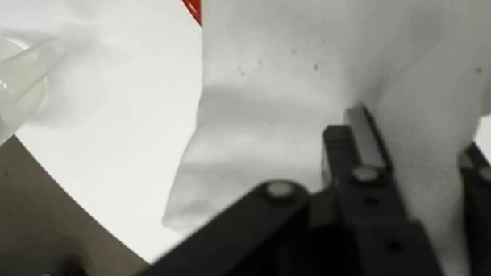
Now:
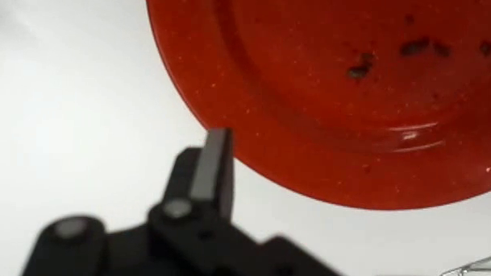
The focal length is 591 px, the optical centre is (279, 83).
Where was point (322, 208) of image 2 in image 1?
hidden
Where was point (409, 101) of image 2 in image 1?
out of view
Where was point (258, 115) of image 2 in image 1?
hidden
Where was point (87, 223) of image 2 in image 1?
on the gripper
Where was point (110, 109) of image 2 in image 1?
[194, 87]
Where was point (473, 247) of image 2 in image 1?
out of view
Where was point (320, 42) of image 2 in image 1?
out of view
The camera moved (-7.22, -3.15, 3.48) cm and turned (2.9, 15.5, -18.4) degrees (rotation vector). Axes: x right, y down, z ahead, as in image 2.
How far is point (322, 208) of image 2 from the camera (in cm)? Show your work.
In image 1: hidden, so can't triangulate
Estimated depth ≈ 39.6 cm
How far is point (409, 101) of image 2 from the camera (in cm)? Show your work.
In image 1: out of view, so can't triangulate
Estimated depth ≈ 34.6 cm
